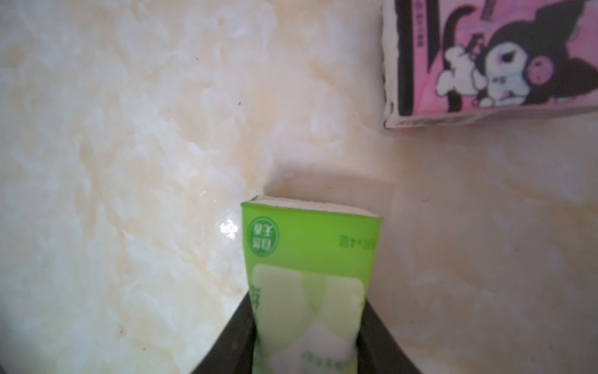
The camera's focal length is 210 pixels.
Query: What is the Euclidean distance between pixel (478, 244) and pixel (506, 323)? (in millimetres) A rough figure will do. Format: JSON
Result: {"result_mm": 33}
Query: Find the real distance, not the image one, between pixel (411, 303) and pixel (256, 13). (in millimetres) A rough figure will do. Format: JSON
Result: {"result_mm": 145}
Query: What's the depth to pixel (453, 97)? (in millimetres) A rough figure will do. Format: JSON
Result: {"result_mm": 69}
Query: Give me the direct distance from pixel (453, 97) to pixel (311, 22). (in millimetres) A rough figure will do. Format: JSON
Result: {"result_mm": 69}
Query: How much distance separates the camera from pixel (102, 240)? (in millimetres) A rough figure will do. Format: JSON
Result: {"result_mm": 115}
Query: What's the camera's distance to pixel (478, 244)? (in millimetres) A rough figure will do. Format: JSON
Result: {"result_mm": 90}
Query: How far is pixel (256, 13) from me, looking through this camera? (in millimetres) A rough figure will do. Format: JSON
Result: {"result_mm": 102}
